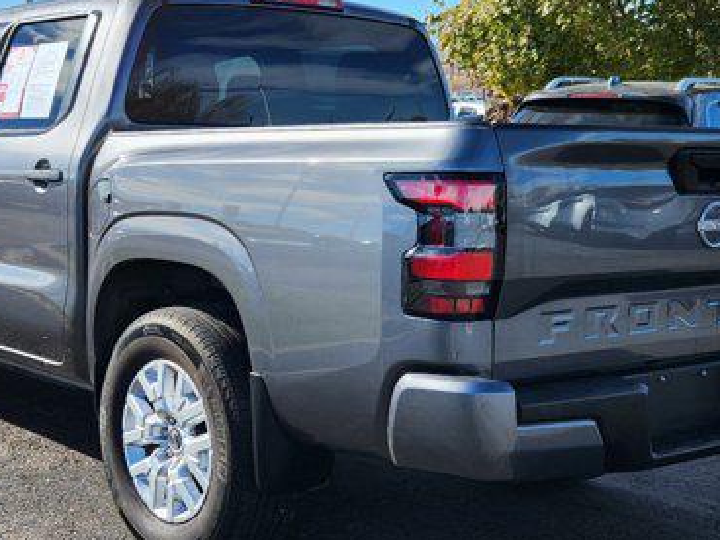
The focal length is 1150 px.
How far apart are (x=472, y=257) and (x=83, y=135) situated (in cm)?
185

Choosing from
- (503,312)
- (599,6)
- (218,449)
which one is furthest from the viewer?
(599,6)

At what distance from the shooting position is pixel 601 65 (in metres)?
13.0

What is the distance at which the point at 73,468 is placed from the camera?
4.91 meters

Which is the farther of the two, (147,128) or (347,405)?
(147,128)

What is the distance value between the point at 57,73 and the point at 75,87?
0.64 feet

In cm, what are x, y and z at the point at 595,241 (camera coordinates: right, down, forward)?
(65, -8, 323)

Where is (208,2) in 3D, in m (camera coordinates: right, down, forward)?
(-0.60, -1.06, 4.54)

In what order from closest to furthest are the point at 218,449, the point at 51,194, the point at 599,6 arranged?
the point at 218,449 → the point at 51,194 → the point at 599,6

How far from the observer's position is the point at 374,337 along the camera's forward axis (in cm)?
317

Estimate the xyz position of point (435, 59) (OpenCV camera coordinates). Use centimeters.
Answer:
(34, -96, 527)

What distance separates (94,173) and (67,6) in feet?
2.89

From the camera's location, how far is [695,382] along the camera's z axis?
139 inches

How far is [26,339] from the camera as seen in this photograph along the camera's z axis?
15.0 ft

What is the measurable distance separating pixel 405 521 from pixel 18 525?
1.45 meters

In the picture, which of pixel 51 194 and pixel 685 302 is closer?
pixel 685 302

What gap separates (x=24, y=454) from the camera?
5.08 metres

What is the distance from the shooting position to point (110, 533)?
13.7 ft

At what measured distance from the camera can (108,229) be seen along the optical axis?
4039 mm

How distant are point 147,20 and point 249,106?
20.7 inches

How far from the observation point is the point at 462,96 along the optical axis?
33.7 metres

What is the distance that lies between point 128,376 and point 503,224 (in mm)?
1616

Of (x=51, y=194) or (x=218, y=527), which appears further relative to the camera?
(x=51, y=194)
